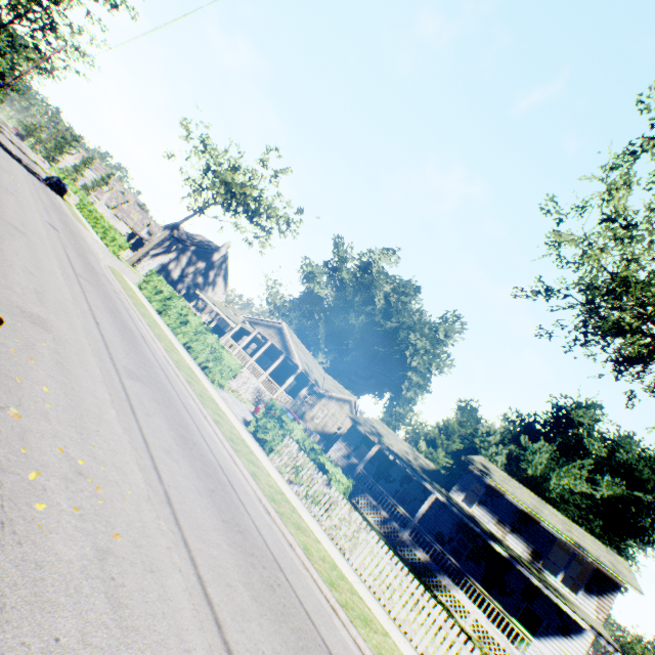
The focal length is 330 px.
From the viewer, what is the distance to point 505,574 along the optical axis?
2192cm

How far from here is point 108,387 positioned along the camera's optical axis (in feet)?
24.3

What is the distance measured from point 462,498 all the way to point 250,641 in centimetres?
2567

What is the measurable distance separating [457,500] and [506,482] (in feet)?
13.9

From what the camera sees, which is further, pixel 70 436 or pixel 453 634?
pixel 453 634

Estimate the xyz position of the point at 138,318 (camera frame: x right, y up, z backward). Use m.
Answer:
(-9.57, 0.44, -16.59)

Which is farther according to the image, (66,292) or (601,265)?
(601,265)

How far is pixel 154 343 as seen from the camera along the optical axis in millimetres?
14758

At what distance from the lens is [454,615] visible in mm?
18031

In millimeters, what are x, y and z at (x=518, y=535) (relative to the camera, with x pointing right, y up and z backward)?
(13277, -14487, -22781)

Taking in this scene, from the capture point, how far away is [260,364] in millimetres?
35500

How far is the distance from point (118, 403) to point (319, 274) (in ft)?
210

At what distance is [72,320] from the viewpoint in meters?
8.95

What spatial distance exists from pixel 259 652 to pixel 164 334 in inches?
641

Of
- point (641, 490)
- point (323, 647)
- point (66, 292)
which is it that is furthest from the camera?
point (641, 490)

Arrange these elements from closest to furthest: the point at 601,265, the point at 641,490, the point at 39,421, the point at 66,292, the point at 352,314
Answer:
1. the point at 39,421
2. the point at 66,292
3. the point at 601,265
4. the point at 641,490
5. the point at 352,314

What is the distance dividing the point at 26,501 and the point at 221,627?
2830 millimetres

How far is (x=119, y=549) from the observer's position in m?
3.98

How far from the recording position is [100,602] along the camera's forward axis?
3.27 meters

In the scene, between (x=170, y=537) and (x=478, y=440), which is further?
(x=478, y=440)

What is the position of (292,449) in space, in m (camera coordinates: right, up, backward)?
(-1.44, -4.97, -13.31)

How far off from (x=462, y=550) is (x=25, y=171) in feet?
167

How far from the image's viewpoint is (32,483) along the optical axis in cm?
377
